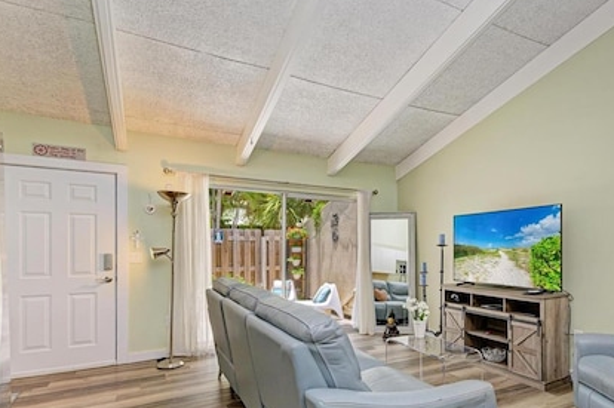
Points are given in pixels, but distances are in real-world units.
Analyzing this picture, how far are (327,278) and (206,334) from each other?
1.90 metres

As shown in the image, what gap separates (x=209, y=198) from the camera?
4.82 m

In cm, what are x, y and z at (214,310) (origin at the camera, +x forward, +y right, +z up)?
(308, -71, -88)

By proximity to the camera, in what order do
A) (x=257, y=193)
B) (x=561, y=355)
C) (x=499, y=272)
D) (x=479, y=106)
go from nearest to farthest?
(x=561, y=355) → (x=499, y=272) → (x=479, y=106) → (x=257, y=193)

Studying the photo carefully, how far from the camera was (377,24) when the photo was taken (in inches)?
121

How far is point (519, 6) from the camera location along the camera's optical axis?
286cm

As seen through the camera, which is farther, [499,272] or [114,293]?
[114,293]

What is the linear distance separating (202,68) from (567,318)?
3991 millimetres

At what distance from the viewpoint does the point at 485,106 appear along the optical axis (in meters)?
4.06

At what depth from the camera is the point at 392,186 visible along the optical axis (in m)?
5.71

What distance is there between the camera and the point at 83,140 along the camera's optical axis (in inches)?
173

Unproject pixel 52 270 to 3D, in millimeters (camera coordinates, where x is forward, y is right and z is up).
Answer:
(4119, -2441, -704)

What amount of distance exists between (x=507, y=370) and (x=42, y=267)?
463cm

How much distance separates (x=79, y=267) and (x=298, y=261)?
245cm

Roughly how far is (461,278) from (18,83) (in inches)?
181

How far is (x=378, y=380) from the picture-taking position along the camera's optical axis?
1.98 m

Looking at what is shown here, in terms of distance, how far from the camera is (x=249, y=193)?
5.13m

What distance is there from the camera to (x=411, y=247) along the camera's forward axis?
520cm

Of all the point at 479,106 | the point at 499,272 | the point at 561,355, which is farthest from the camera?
the point at 479,106

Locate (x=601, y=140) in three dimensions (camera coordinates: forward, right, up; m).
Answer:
(2.90, 2.58, 0.56)

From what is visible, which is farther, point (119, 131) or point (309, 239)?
point (309, 239)

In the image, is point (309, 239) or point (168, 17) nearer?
point (168, 17)

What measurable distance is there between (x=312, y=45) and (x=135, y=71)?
1.54 m
